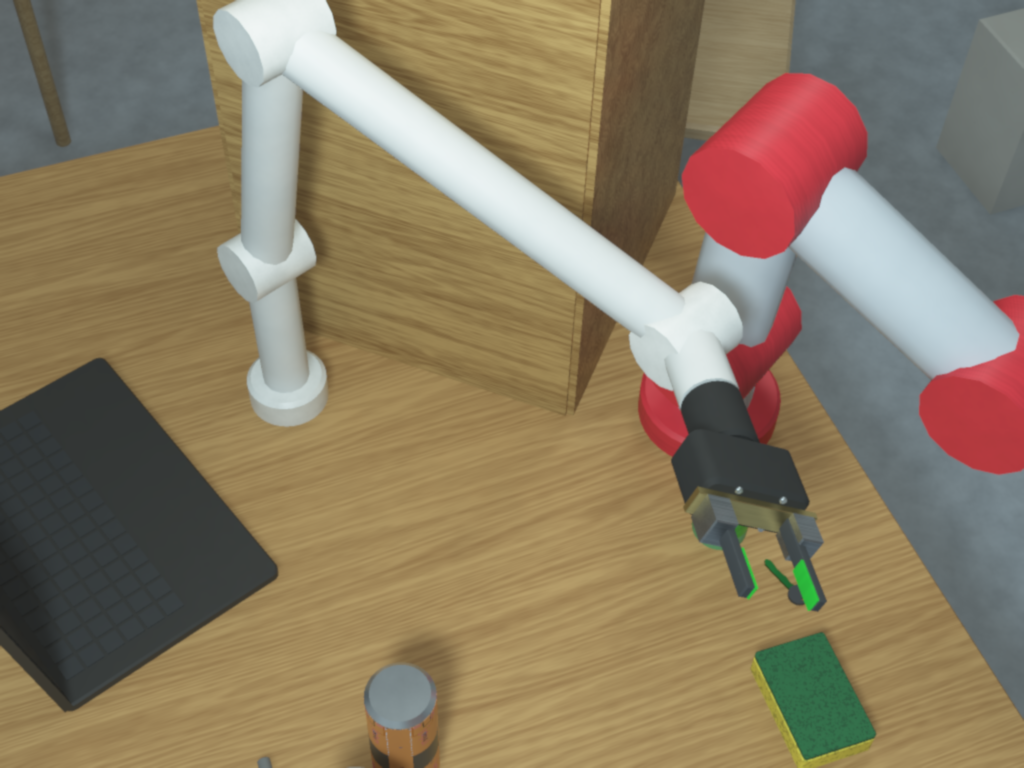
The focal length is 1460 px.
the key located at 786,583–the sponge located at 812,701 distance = 0.13m
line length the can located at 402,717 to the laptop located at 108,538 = 0.37m
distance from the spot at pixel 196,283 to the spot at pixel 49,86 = 1.29m
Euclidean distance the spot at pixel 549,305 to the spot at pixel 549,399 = 0.13m
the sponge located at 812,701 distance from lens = 1.18m
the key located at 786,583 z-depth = 1.27m
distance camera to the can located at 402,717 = 1.05m
